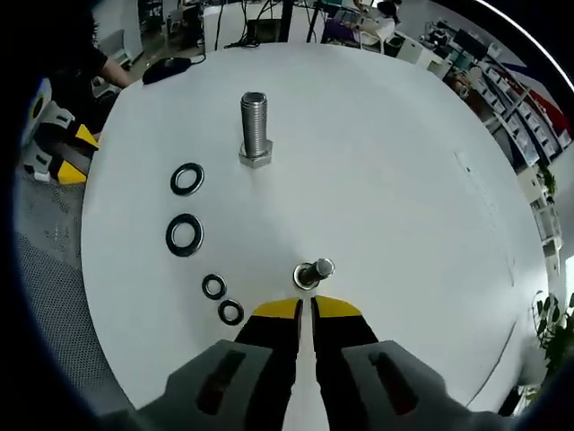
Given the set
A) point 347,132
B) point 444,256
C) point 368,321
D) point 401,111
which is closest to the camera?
point 368,321

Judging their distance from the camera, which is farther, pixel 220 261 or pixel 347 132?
pixel 347 132

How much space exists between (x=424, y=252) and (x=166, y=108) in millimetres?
373

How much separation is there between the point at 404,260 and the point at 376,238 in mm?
37

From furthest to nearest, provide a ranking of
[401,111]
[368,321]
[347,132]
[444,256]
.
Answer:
[401,111]
[347,132]
[444,256]
[368,321]

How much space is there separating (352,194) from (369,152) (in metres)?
0.067

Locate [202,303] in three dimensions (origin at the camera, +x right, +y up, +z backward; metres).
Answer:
(-0.072, -0.066, -0.116)

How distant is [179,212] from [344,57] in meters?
0.475

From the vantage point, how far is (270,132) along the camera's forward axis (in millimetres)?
188

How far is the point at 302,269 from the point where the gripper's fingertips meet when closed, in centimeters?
1.8

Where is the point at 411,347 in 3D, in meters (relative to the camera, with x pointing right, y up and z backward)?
(0.102, -0.122, -0.117)

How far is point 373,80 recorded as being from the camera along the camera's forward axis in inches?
11.63

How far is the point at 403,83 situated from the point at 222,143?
0.451 meters

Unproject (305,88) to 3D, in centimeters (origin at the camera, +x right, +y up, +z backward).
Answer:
(1.0, 18.5, -23.6)

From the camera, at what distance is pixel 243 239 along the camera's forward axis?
140 mm

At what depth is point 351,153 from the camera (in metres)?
0.191

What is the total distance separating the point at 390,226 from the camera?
0.162 meters

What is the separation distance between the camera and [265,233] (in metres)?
0.145

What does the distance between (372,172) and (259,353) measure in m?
0.185

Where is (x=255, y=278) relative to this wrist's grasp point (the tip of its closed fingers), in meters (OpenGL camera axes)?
(-0.043, 0.008, -0.002)

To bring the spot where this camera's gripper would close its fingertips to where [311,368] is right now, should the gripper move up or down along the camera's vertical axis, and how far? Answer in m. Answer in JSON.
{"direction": "down", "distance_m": 0.060}

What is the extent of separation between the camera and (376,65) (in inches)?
13.81

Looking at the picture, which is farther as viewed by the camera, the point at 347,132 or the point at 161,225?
the point at 347,132

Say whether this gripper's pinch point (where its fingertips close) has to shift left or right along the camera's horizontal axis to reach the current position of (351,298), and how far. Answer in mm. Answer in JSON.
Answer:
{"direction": "right", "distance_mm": 29}

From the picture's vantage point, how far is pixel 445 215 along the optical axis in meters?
0.181

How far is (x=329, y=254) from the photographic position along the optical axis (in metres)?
0.145

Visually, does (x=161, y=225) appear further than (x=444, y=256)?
No
